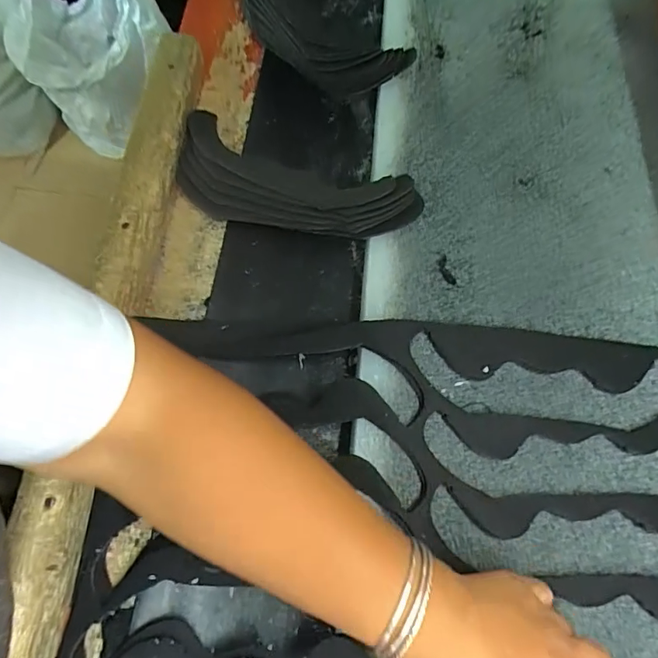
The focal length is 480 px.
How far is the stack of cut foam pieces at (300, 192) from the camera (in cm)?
48.4
